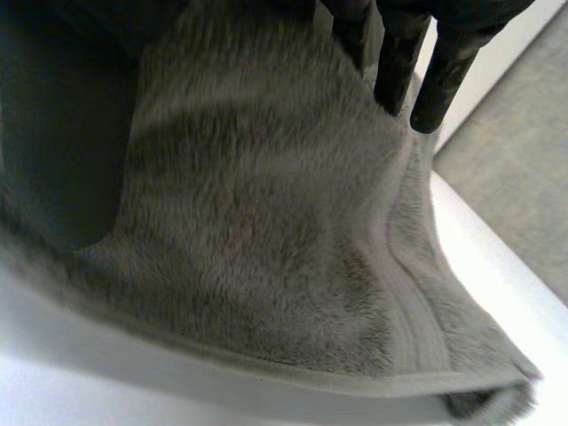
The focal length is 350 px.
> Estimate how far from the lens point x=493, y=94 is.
0.762 meters
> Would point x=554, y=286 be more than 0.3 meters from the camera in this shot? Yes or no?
yes
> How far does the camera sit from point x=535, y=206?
0.608 meters
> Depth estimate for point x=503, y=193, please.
0.667 meters
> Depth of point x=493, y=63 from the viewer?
0.725 meters
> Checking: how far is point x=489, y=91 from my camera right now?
0.769 meters
